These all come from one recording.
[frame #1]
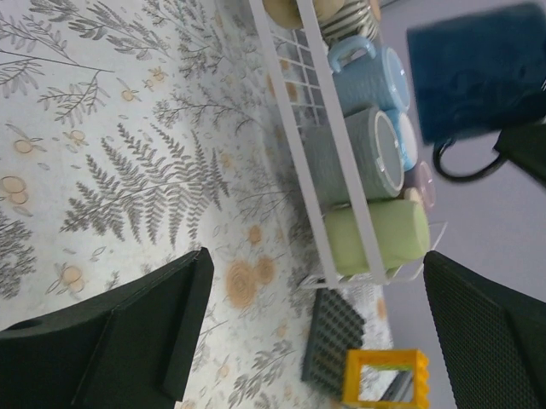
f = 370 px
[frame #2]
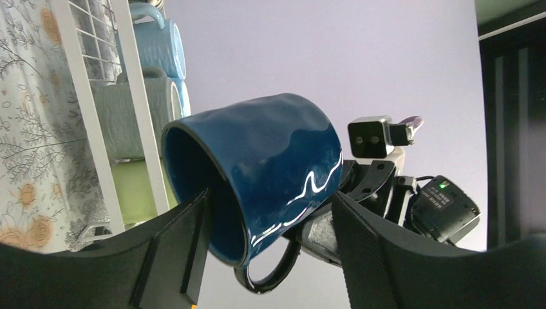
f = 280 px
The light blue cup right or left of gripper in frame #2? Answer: left
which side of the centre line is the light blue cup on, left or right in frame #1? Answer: right
